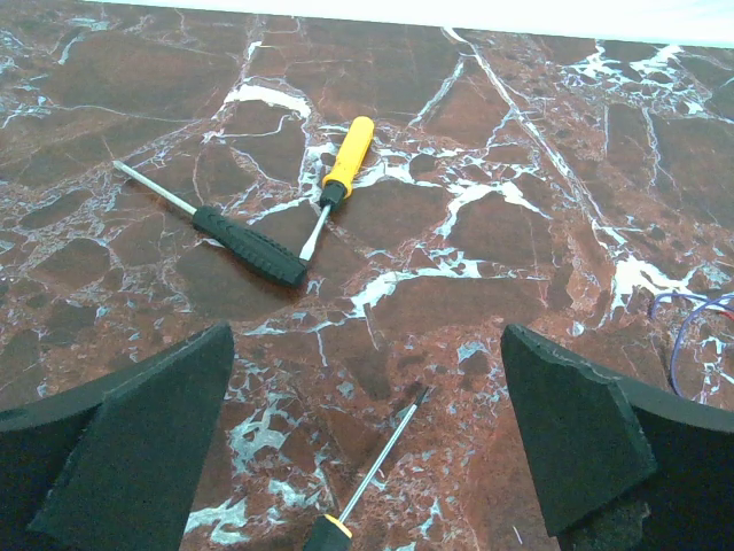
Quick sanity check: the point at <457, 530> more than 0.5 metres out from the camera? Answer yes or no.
no
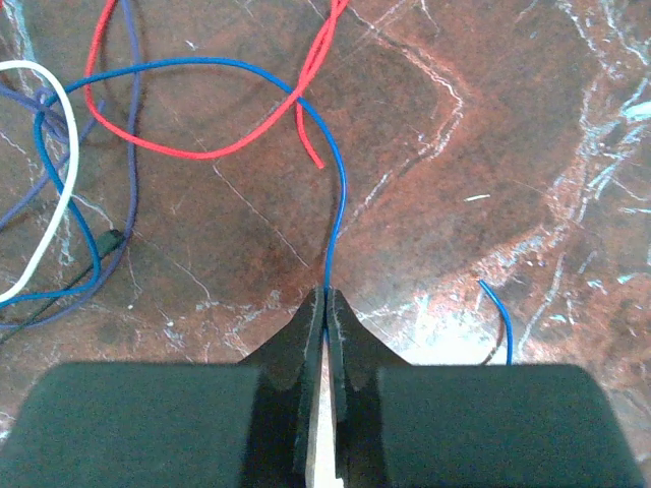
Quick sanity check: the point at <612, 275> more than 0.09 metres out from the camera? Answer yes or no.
yes
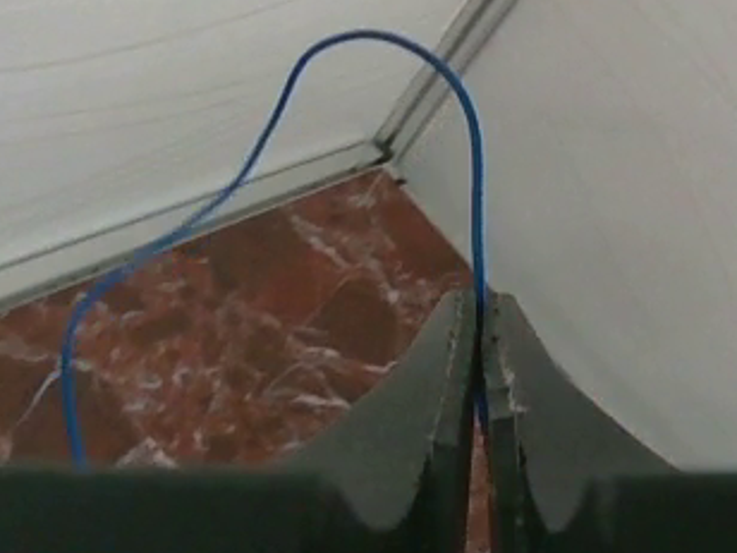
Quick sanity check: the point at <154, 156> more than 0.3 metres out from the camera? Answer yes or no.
yes
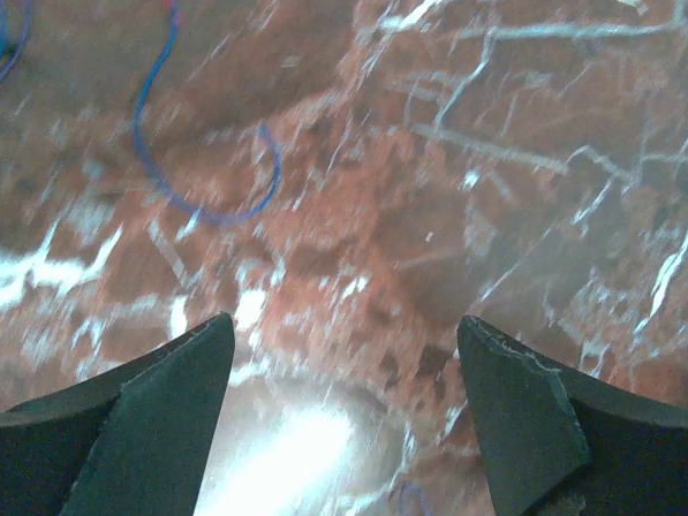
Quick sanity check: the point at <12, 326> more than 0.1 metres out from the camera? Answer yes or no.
yes
